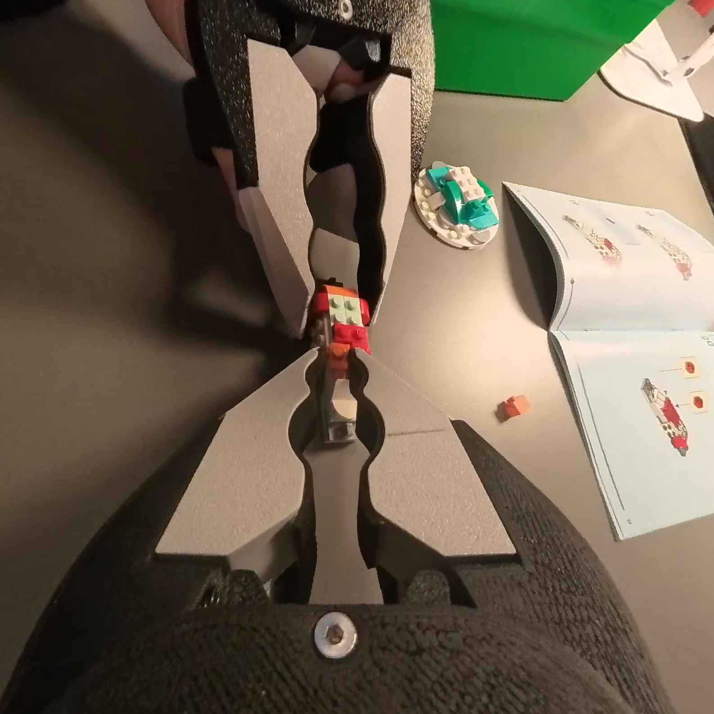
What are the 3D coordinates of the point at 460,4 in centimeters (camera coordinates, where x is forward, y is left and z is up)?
(23.4, -6.0, 20.5)

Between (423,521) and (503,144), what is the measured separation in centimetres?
32.0

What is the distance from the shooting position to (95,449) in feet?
0.420

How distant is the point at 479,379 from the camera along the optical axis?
0.208 m

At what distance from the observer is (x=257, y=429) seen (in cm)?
9.1

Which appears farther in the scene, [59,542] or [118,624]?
[59,542]

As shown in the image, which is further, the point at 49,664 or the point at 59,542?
the point at 59,542

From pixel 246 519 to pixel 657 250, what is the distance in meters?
0.333

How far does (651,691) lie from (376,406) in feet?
0.231

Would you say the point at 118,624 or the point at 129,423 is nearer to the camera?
the point at 118,624

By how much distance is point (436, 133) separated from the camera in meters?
0.276

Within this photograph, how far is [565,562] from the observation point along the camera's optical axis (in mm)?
62

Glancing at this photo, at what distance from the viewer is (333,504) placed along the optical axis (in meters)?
0.152

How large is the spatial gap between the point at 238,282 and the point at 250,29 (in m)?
0.090

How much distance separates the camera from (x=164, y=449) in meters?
0.136

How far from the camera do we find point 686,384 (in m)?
0.267

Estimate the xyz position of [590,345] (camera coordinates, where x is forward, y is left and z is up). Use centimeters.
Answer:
(24.8, -15.2, 0.5)

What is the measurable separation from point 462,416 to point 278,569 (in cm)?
14.5

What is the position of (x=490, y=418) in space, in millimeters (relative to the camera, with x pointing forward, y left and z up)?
(201, -72, -35)

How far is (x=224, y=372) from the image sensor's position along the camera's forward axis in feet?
0.514

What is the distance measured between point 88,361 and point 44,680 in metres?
0.122
